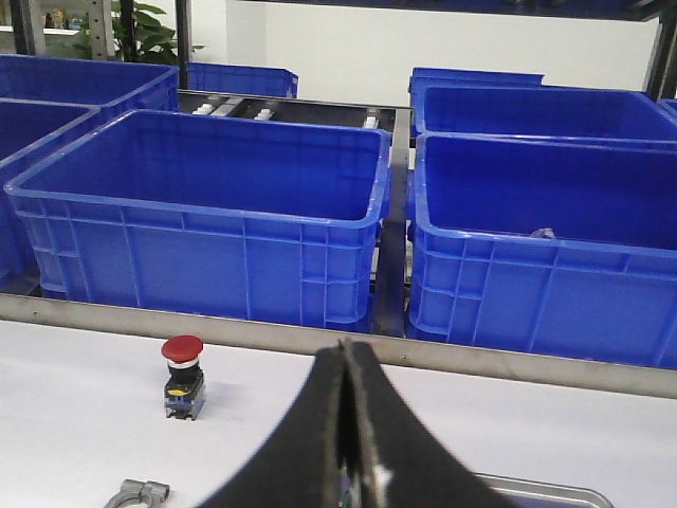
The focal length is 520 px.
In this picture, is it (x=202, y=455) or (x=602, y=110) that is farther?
(x=602, y=110)

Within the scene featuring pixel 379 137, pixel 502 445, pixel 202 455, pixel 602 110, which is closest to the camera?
pixel 202 455

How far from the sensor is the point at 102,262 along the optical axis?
24.58 inches

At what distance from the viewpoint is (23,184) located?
1.993ft

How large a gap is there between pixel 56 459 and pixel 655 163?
833mm

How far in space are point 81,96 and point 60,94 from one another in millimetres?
49

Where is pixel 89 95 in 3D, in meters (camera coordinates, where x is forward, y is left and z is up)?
(1.160, 0.542, 0.322)

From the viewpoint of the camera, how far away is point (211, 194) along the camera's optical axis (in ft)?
2.919

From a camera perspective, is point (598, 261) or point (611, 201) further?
point (611, 201)

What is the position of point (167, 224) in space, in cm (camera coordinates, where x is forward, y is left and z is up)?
(58.1, 18.6, 1.9)

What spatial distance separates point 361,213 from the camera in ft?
2.851

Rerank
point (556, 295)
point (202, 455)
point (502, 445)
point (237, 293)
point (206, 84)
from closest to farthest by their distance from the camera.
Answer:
point (202, 455)
point (502, 445)
point (556, 295)
point (237, 293)
point (206, 84)

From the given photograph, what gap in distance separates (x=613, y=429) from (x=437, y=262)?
0.794 feet

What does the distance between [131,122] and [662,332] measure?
0.781 m

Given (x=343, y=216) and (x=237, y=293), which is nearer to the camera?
(x=237, y=293)

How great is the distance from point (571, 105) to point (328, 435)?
110.9cm

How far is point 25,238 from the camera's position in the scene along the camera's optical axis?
2.295ft

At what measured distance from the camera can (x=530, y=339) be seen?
0.591 metres

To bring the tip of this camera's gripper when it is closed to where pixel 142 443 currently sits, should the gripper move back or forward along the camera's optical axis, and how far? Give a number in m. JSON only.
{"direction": "forward", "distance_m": 0.369}

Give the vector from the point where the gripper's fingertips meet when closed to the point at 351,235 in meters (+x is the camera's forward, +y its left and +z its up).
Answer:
(0.436, -0.015, 0.039)

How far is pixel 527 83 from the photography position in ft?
5.429

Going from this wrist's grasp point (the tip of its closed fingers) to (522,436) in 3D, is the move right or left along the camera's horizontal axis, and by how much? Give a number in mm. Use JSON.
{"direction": "right", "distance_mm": 182}

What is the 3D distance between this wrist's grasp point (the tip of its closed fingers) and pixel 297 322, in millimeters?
519

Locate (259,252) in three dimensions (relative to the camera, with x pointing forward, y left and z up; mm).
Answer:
(584, 84, -12)

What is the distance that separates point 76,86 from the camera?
115.5 centimetres

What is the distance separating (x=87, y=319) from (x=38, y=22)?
1.009 metres

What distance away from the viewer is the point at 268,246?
1.894 feet
